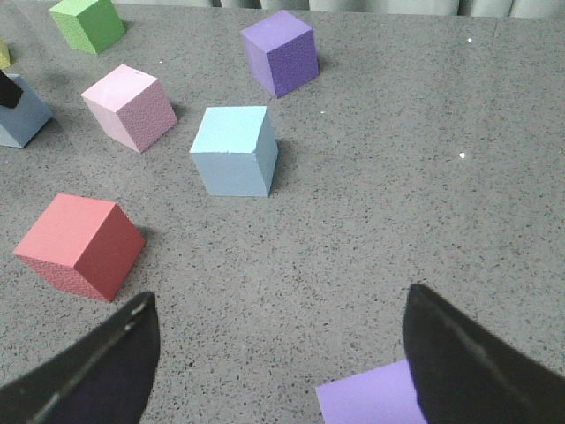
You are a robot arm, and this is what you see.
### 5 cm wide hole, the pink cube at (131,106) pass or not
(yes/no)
No

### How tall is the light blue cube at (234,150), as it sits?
It stands 6.2 cm high.

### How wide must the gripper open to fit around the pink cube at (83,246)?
I'd say 8.4 cm.

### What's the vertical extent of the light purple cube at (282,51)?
It's 6.0 cm tall.

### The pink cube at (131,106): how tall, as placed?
I'd say 6.0 cm.

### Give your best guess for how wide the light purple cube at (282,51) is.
The light purple cube at (282,51): about 8.1 cm.

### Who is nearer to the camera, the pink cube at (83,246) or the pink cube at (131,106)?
The pink cube at (83,246), I think.

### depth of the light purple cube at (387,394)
About 23.1 cm.

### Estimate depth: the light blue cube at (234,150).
It's 36.6 cm away.

